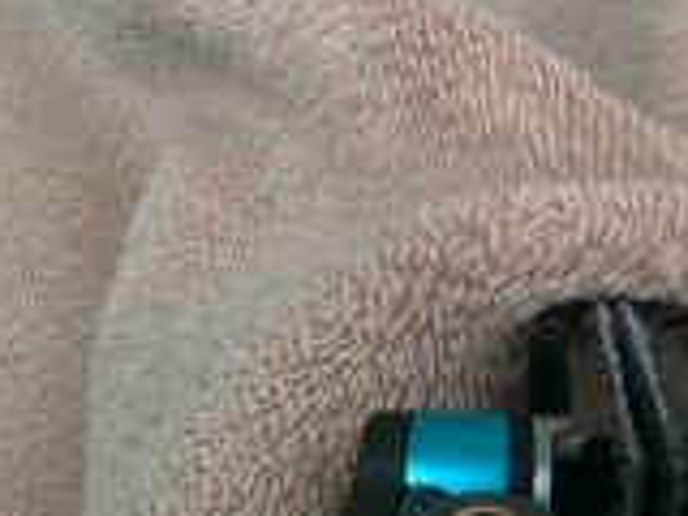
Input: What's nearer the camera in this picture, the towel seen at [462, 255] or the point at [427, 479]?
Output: The point at [427, 479]
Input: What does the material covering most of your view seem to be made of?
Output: Soft terry-like fabric
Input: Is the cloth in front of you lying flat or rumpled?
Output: It is rumpled, with soft folds.
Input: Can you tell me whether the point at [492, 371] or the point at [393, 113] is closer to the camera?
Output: The point at [492, 371]
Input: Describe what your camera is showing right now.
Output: A beige, looped-pile cloth fills most of the view, with a black and shiny blue piece of hardware at the lower right.
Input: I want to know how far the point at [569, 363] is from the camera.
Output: 94 mm
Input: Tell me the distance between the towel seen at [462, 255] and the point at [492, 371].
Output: 15 mm
